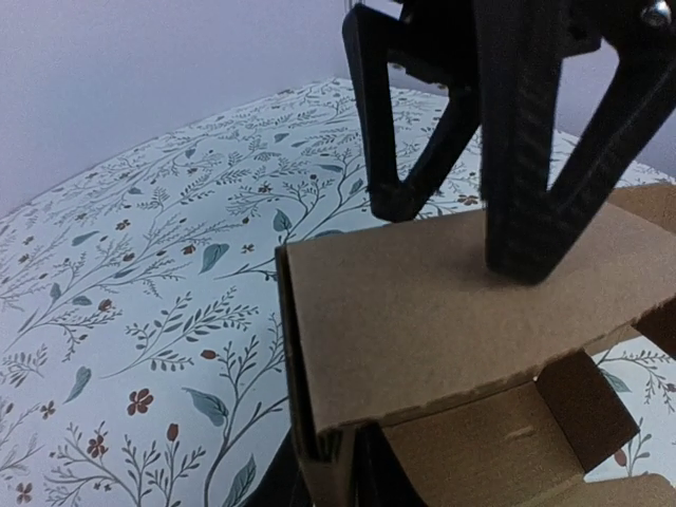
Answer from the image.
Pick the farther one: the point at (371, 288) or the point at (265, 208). point at (265, 208)
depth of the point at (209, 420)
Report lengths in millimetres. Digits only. 154
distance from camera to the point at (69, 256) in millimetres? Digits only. 271
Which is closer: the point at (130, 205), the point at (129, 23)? point at (130, 205)
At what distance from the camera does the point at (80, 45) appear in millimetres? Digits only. 352
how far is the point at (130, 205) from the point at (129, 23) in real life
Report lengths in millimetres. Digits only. 289
